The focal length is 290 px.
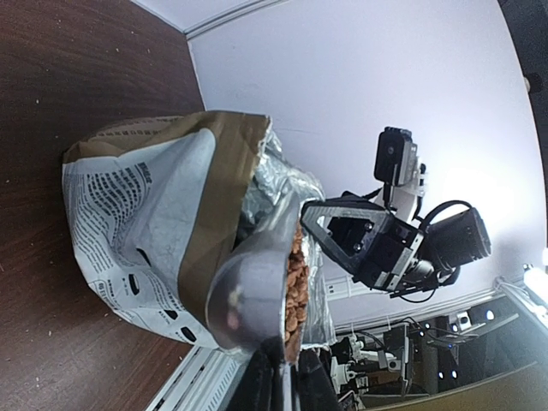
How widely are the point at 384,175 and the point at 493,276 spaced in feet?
2.542

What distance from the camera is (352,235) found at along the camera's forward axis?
0.252 metres

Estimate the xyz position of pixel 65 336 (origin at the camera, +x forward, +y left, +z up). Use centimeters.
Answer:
(22.9, 23.0, -13.0)

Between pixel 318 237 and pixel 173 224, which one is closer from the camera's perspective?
pixel 173 224

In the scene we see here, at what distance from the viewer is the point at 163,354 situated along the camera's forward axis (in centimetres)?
36.7

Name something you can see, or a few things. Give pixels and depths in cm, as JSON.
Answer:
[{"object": "scoop", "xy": [248, 295], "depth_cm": 9.3}]

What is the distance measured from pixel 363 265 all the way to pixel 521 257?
2.724 feet

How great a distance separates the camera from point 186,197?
15.9 cm

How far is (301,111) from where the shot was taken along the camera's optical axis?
748mm

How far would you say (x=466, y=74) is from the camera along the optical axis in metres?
0.631

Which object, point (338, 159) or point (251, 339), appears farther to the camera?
point (338, 159)

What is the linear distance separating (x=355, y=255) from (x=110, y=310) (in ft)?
0.969

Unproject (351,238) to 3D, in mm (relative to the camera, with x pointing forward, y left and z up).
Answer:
(252, -62, -22)

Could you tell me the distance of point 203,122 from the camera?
167 millimetres

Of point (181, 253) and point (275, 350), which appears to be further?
point (181, 253)

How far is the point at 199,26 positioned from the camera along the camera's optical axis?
0.713 m

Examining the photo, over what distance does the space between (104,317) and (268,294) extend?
30.5cm

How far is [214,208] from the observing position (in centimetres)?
15.4
